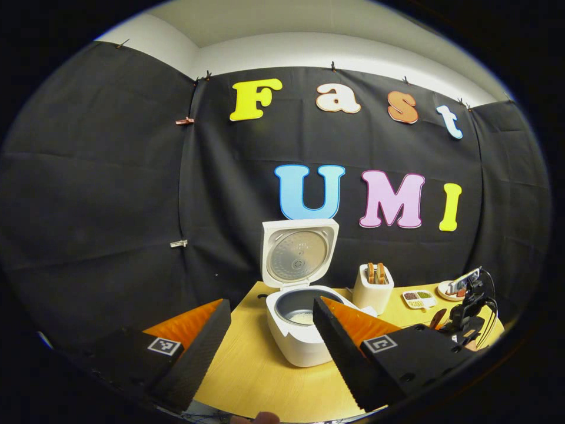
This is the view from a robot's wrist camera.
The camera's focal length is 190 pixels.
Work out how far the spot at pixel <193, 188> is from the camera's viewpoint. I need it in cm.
around 91.2 centimeters

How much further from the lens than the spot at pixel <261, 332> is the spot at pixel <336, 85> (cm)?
around 28.6 centimeters

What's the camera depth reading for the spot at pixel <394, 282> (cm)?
around 84.5 centimeters

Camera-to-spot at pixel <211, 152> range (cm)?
around 89.7 centimeters

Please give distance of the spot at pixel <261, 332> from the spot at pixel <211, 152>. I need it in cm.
around 95.5 centimeters

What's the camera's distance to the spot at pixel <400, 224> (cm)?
around 82.4 centimeters

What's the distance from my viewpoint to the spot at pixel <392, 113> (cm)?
around 77.3 centimeters

